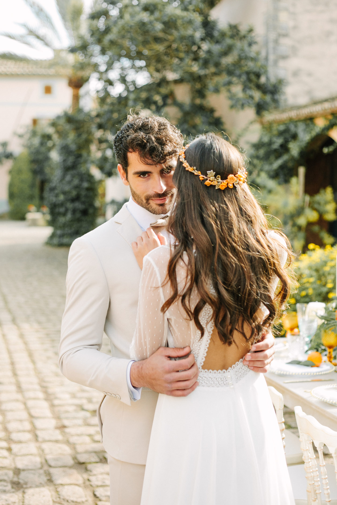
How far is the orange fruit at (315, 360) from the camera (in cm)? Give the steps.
Opposite edges: (316, 351), (316, 366)
True size ≈ 9.0 cm
Apparent size = 366 - 351 = 15 px
Focal length ≈ 480 px
Distance = focal length · true size / apparent size = 480 · 9.0 / 15 = 288.0 cm
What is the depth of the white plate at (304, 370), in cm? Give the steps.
Opposite edges: (270, 366), (334, 370)
True size ≈ 36.9 cm
Apparent size = √((334 - 270)² + (370 - 366)²) = 64 px
Distance = focal length · true size / apparent size = 480 · 36.9 / 64 = 276.8 cm
